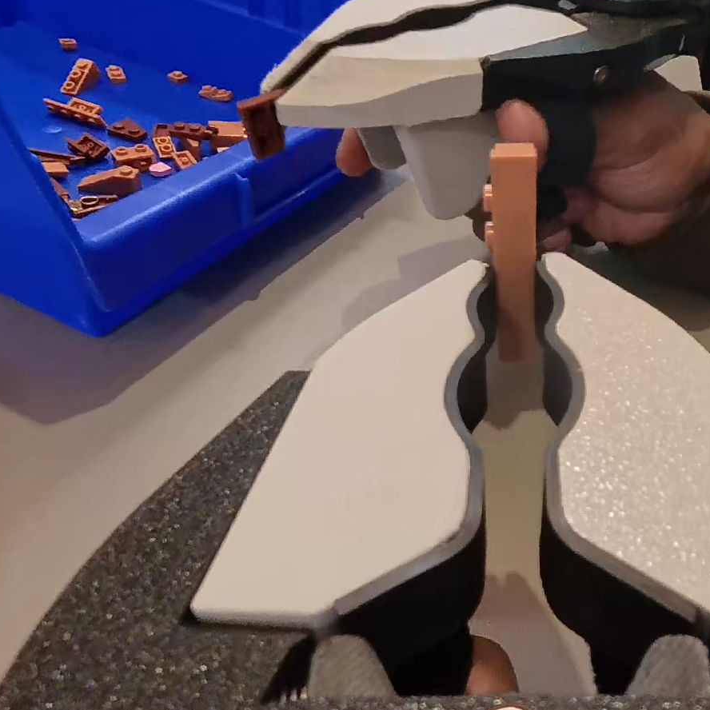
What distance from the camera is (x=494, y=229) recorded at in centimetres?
11.8

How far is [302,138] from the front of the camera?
26.8cm

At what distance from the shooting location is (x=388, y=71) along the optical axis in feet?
0.556

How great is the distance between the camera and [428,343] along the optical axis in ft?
0.331

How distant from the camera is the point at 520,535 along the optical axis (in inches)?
7.60

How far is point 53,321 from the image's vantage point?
0.261m

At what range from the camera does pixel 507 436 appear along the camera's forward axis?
8.66 inches

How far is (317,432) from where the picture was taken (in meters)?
0.089

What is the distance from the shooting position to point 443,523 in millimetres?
74
